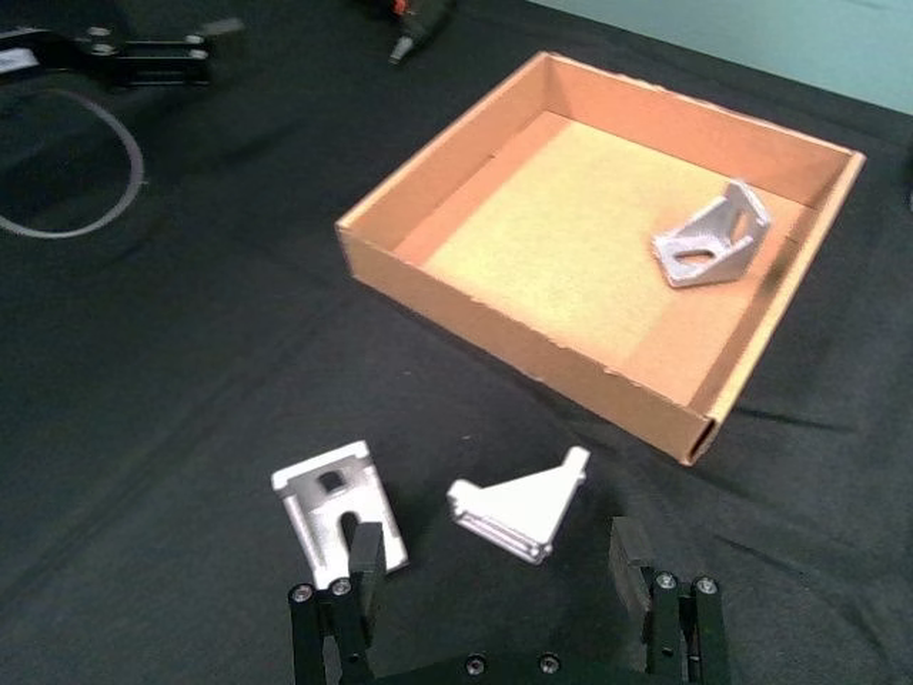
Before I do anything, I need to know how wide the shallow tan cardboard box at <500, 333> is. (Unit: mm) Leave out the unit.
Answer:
203
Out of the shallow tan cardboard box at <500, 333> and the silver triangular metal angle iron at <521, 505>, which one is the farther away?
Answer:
shallow tan cardboard box
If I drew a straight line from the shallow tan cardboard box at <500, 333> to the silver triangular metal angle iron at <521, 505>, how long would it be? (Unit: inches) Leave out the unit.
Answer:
3.4
